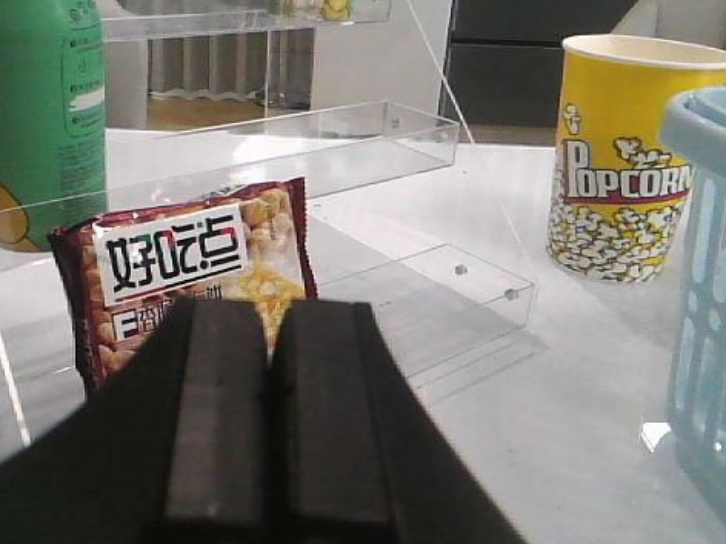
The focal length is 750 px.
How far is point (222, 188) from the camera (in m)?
0.404
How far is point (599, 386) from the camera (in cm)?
46.1
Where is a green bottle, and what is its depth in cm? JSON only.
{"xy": [31, 20], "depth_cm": 33.9}
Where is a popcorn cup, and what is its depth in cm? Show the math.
Pixel: (619, 185)
Endpoints: (625, 282), (652, 39)
Span in the image = √((652 - 625)² + (282 - 39)²) = 244 px
Actual span ≈ 19.1 cm
Depth = focal length × actual span / span in the image = 750 × 19.1 / 244 = 58.7 cm
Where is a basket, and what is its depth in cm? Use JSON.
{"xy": [711, 125], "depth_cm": 32.7}
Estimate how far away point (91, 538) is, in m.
0.062
